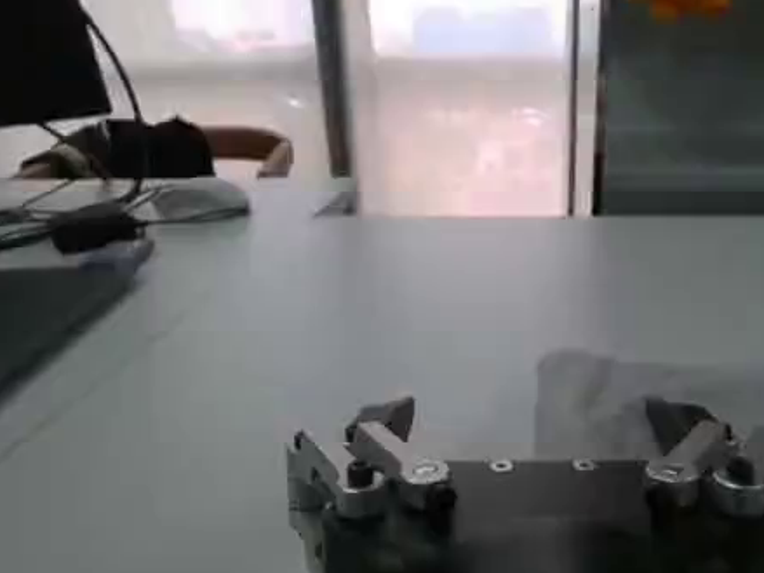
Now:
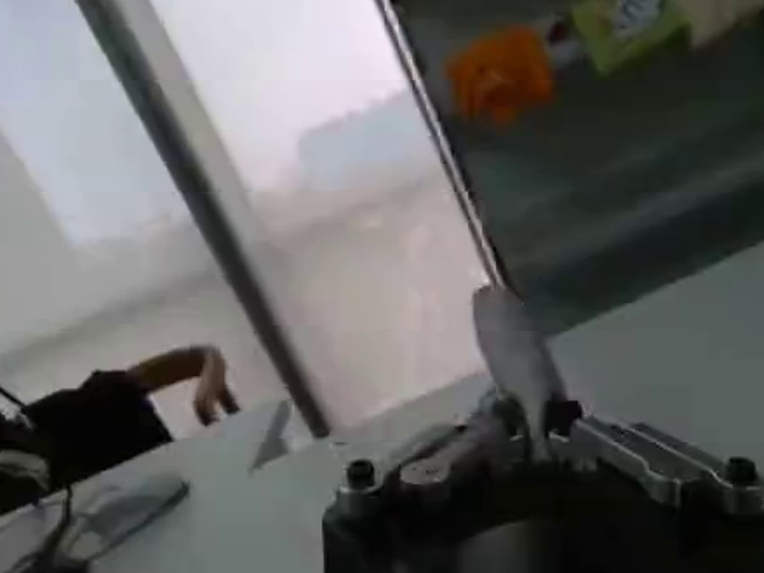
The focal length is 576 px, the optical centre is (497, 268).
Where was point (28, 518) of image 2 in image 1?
[95, 187]
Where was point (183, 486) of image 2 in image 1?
[245, 207]
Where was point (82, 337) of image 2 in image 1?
[172, 81]
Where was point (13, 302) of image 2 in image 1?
[123, 21]
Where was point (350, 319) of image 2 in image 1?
[417, 170]
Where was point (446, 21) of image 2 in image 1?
out of view
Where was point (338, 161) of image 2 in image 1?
[470, 11]
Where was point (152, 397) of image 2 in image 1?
[215, 160]
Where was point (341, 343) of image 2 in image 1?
[400, 189]
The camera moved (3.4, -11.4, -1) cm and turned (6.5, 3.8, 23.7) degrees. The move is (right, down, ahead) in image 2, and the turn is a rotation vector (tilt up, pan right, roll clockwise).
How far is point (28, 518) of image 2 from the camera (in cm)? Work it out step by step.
In image 1: (95, 187)
Lens distortion: small
With the camera's turn undone = (95, 187) rotated by (-6.5, -3.8, -23.7) degrees = (48, 434)
Disparity in y = 434 - 518 = -84 px
Pixels from centre = 434 - 268 = 166 px
Depth = (focal length × move down - pixels from centre × move ahead) / disparity = (576 × (-11.4) - 166 × (-1)) / (-84) = (-6566.4 - (-166)) / (-84) = -6400.4 / (-84) = 76.2 cm
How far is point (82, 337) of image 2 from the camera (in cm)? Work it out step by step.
In image 1: (172, 81)
Lens distortion: small
With the camera's turn undone = (172, 81) rotated by (-6.5, -3.8, -23.7) degrees = (90, 299)
Disparity in y = 299 - 337 = -38 px
Pixels from centre = 299 - 268 = 31 px
Depth = (focal length × move down - pixels from centre × move ahead) / disparity = (576 × (-11.4) - 31 × (-1)) / (-38) = (-6566.4 - (-31)) / (-38) = -6535.4 / (-38) = 172.0 cm
